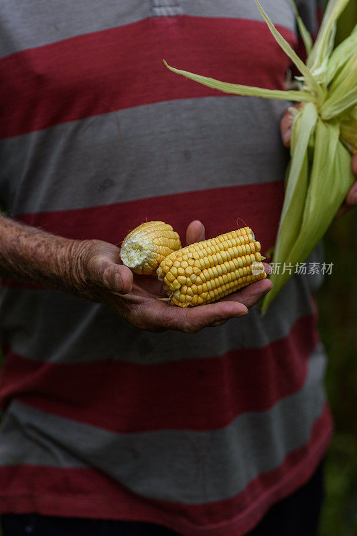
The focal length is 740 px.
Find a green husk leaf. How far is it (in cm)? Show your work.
Position in the image: (318, 198)
Opposite edges: (264, 311), (338, 124)
Span in the image = sqrt((338 - 264)**2 + (311 - 124)**2) = 201 px
Physical span ~ 18.4 cm
Depth = focal length * physical span / span in the image = 740 * 18.4 / 201 = 67.7 cm
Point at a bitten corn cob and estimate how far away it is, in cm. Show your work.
Position in the image: (211, 269)
Opposite edges: (163, 287), (260, 250)
Span in the image = sqrt((260 - 163)**2 + (287 - 250)**2) = 104 px
Physical span ~ 8.5 cm
Depth = focal length * physical span / span in the image = 740 * 8.5 / 104 = 60.5 cm
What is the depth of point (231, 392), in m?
0.715
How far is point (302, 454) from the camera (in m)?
0.788
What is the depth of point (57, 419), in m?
0.722
